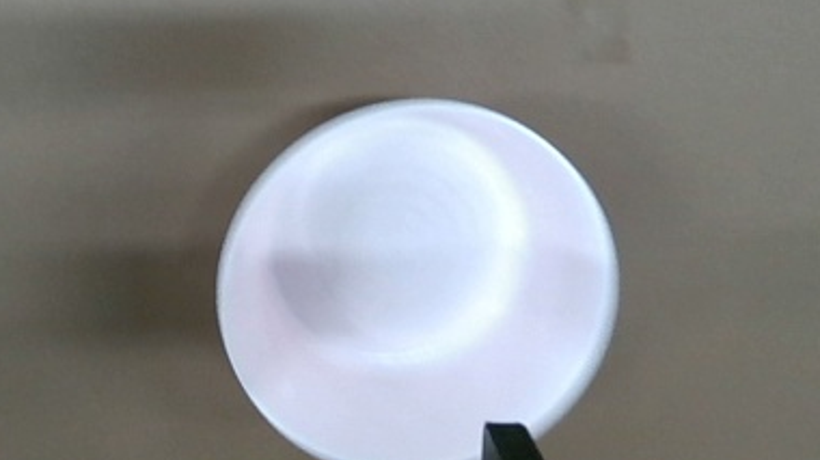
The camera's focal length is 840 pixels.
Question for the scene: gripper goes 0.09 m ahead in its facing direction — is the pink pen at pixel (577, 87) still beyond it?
I can't see the pink pen here.
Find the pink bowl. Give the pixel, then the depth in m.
(417, 288), 0.297 m
